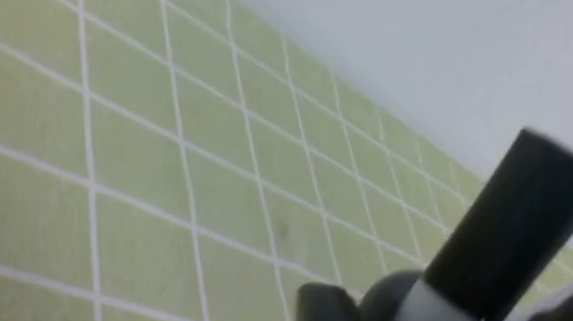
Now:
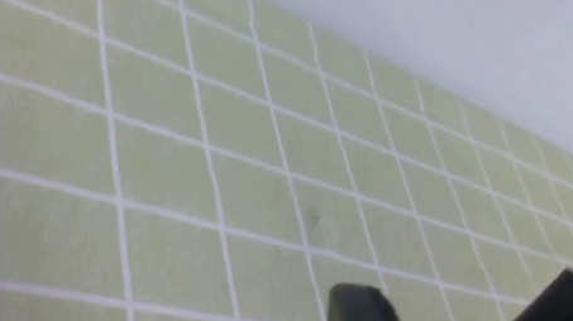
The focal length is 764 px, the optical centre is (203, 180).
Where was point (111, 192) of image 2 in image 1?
[84, 175]
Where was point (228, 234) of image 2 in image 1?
[200, 235]
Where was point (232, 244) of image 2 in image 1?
[203, 246]
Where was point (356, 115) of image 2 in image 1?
[323, 133]
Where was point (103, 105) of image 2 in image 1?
[78, 82]
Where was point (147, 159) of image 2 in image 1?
[121, 145]
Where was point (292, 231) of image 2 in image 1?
[262, 241]
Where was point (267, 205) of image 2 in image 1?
[238, 210]
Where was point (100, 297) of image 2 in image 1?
[67, 286]
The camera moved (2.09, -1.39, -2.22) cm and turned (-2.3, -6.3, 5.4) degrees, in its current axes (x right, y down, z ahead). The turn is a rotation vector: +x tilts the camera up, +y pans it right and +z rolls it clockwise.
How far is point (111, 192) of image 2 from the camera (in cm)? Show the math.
In image 1: (84, 175)
Lens distortion: small
With the camera's turn undone = (84, 175) rotated by (2.3, 6.3, -5.4) degrees = (167, 152)
Shift in x = 167 - 111 = 56 px
Pixels from centre = 167 - 203 = -36 px
Depth = (focal length * move right - pixels from centre * move ahead) / shift = (764 * 2.09 - (-36) * (-2.22)) / 56 = (1596.76 - 79.92) / 56 = 1516.84 / 56 = 27.1 cm
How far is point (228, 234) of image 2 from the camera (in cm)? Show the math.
In image 1: (200, 235)
Lens distortion: small
With the camera's turn undone = (200, 235) rotated by (2.3, 6.3, -5.4) degrees = (288, 201)
Shift in x = 288 - 228 = 60 px
Pixels from centre = 288 - 203 = 85 px
Depth = (focal length * move right - pixels from centre * move ahead) / shift = (764 * 2.09 - 85 * (-2.22)) / 60 = (1596.76 - (-188.7)) / 60 = 1785.46 / 60 = 29.8 cm
